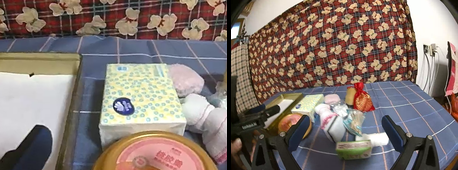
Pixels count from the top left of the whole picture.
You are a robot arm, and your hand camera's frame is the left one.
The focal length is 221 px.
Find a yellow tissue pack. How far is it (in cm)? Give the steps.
Position in the image: (140, 102)
Endpoints: (101, 106), (177, 94)
Size in pixels = √((177 − 101)² + (106 − 94)²) = 77 px
Physical size ≈ 9.2 cm
Distance = focal length × physical size ÷ size in pixels = 221 × 9.2 ÷ 77 = 26.4 cm
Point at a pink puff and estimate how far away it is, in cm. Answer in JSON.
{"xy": [185, 79], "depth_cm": 34.0}
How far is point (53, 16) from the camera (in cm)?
48.9
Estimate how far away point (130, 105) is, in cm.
24.0
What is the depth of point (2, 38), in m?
0.504
